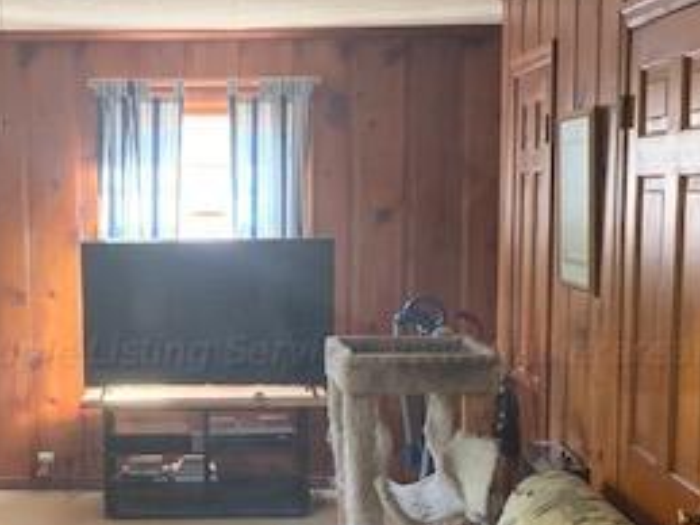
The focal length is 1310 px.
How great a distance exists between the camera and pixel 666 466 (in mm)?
3044

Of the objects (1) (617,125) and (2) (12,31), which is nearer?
(1) (617,125)

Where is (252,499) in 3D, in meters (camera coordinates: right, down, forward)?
(-0.45, 1.10, 6.03)

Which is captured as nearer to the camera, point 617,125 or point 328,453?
point 617,125

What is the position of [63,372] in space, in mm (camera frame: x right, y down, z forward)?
(-1427, 544, 6427)

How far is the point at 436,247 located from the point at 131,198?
58.7 inches

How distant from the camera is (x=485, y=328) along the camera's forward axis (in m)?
6.47

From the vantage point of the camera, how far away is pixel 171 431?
6250mm

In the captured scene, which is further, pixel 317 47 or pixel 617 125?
pixel 317 47

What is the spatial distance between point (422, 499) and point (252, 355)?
2.07 meters

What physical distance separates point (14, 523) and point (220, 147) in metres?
2.05

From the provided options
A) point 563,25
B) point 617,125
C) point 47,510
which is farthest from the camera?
point 47,510

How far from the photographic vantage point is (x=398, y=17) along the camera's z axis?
597cm

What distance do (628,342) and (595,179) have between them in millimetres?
485

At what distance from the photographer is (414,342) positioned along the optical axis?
15.9 ft

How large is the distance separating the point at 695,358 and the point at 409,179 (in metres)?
3.63

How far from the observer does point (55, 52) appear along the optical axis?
6.29 metres

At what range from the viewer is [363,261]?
21.0 feet

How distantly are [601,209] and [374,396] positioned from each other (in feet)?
3.34

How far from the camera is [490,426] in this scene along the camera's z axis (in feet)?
14.8

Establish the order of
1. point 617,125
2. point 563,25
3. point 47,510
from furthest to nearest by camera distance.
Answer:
point 47,510 → point 563,25 → point 617,125

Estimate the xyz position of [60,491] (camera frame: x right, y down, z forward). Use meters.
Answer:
(-1.44, 1.14, 6.39)

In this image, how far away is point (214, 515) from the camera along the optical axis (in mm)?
5954
